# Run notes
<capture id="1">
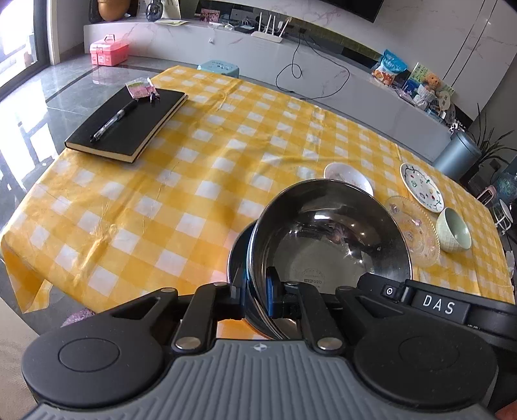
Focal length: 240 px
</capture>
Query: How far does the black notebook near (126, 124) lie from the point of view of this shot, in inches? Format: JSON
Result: {"estimate_in": 12.7}
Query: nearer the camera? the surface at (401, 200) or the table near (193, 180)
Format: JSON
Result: {"estimate": "table near (193, 180)"}
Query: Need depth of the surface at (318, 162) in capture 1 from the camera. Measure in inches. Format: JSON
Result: {"estimate_in": 16.1}
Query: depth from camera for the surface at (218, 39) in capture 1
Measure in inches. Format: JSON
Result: {"estimate_in": 48.4}
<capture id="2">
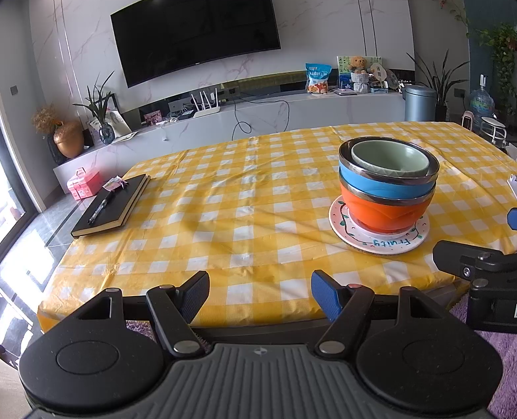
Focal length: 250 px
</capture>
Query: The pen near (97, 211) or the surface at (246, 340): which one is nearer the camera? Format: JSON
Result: {"estimate": "surface at (246, 340)"}
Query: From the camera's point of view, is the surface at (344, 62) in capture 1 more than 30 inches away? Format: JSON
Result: {"estimate": true}
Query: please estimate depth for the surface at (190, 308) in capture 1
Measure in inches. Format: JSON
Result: {"estimate_in": 3.1}
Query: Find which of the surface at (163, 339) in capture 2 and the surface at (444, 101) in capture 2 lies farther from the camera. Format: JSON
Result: {"estimate": "surface at (444, 101) in capture 2"}
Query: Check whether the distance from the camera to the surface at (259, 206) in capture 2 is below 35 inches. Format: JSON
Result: {"estimate": true}
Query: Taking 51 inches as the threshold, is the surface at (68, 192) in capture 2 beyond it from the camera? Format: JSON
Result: {"estimate": true}
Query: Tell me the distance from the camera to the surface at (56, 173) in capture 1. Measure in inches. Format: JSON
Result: {"estimate_in": 10.4}
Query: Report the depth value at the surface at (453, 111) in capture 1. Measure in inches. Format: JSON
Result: {"estimate_in": 50.4}
